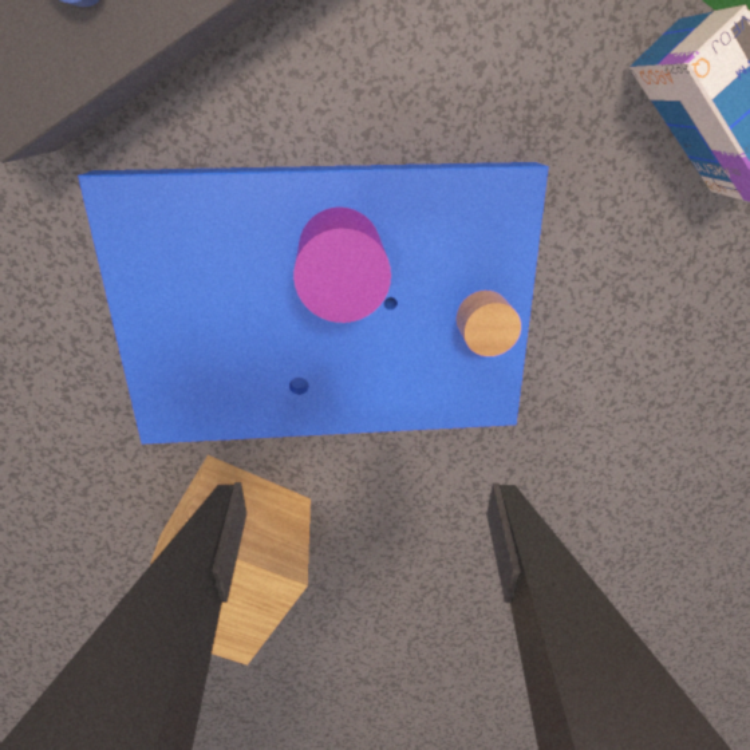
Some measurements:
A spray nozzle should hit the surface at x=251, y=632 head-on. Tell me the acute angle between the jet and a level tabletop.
90°
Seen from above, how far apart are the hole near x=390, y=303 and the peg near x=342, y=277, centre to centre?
2.8 cm
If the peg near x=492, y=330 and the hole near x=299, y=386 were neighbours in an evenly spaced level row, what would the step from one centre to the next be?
7.7 cm
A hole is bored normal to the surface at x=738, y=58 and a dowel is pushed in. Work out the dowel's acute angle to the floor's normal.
0°
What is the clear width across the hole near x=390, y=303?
0.5 cm
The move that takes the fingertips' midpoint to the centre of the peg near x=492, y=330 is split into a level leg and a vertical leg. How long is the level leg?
5.2 cm
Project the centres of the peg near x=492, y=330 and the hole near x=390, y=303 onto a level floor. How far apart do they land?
3.6 cm
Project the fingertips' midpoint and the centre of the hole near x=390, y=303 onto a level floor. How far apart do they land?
1.8 cm
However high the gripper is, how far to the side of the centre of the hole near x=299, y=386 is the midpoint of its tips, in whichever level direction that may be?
3.2 cm
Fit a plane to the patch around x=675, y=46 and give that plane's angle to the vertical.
0°
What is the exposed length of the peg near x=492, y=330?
1.4 cm
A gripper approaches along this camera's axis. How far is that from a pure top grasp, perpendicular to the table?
27°
